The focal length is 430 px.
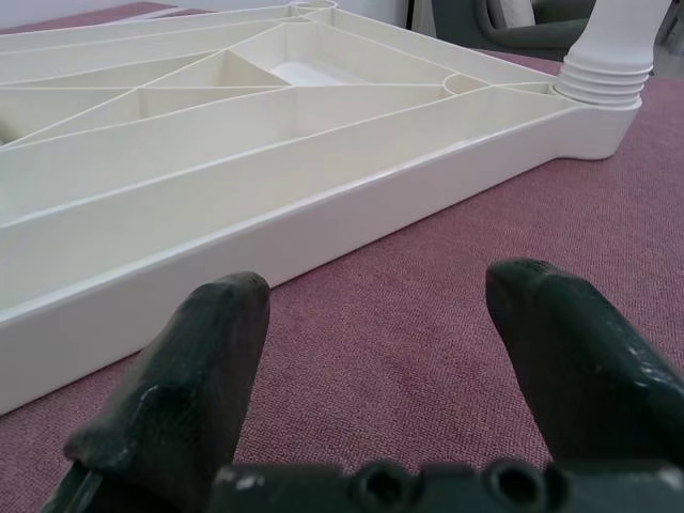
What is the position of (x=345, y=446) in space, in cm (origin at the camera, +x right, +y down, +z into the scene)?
(0.0, 5.7, 12.5)

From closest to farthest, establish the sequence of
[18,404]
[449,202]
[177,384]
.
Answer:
[177,384] < [18,404] < [449,202]

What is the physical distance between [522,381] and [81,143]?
0.188 metres

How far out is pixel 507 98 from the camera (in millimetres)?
254

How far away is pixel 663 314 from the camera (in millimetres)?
173

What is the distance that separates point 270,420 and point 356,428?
0.085 feet

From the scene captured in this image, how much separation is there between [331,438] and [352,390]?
0.68 inches

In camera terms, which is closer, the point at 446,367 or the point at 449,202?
the point at 446,367

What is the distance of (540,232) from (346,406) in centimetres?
13.7

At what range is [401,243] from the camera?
201 mm

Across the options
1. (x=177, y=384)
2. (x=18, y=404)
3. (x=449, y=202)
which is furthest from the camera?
(x=449, y=202)

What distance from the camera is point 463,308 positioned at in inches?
6.71

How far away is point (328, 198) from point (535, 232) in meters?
0.113

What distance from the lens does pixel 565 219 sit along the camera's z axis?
0.739ft

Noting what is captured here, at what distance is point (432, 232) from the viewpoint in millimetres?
209

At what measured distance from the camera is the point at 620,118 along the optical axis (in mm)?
259

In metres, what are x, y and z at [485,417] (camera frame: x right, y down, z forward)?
(0.044, 0.052, 0.134)

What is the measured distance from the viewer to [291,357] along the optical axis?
149 millimetres

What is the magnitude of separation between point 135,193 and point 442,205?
0.143 meters

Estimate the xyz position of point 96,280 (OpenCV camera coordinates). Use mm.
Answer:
(-72, 9, 125)

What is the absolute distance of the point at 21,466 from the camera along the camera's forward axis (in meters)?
0.114

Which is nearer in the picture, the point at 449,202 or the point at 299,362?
the point at 299,362

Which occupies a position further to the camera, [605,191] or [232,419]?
[605,191]
